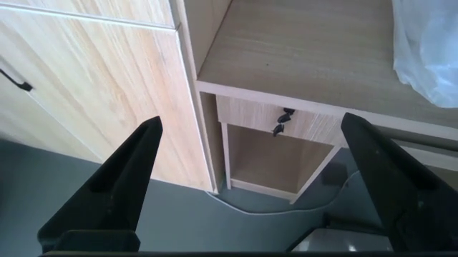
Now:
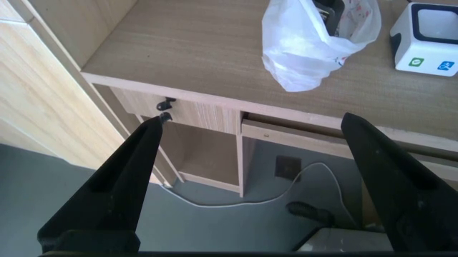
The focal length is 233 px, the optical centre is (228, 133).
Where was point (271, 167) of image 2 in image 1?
hidden
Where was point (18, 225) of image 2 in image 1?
hidden
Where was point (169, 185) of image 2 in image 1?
[217, 192]
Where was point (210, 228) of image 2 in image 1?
[262, 237]
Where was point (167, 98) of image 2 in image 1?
[285, 109]
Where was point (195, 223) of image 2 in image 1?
[246, 231]
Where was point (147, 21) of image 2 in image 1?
[250, 26]
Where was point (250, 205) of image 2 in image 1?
[300, 213]
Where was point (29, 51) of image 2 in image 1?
[154, 58]
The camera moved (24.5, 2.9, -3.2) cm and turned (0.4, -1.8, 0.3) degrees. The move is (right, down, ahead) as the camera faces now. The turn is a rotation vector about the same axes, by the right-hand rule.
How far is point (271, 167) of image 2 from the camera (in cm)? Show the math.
In image 1: hidden, so can't triangulate
Estimated depth ≈ 107.3 cm
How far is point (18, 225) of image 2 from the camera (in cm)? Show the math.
In image 1: hidden, so can't triangulate
Estimated depth ≈ 105.9 cm
